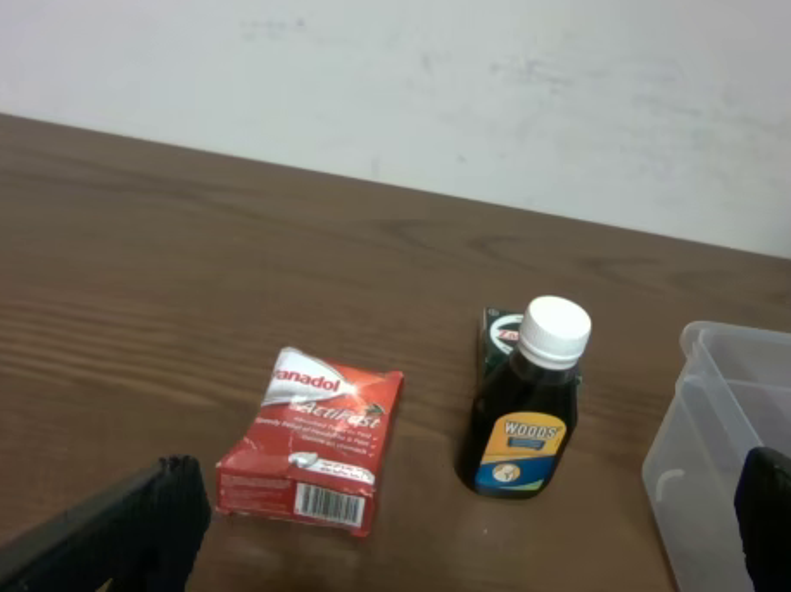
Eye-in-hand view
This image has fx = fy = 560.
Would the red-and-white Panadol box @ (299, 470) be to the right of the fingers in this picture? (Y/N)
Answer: N
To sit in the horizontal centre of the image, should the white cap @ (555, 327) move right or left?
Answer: left
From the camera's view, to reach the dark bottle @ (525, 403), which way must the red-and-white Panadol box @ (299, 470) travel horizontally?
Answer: right
